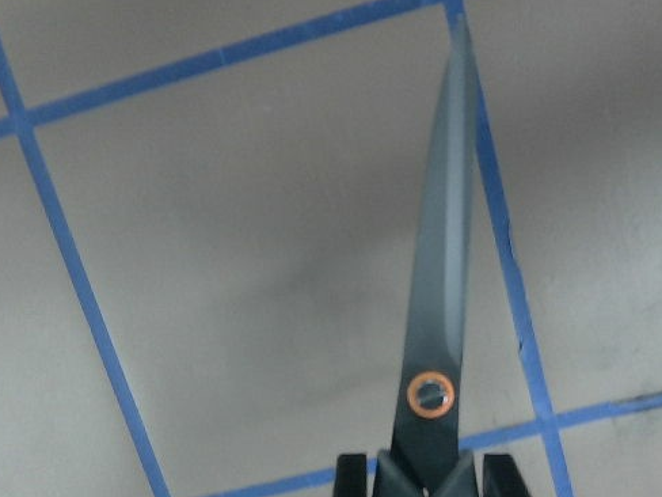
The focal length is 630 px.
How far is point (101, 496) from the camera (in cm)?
40.1
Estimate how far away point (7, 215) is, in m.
0.365
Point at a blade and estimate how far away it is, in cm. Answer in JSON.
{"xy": [423, 442], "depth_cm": 14.6}
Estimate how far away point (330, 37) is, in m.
0.338
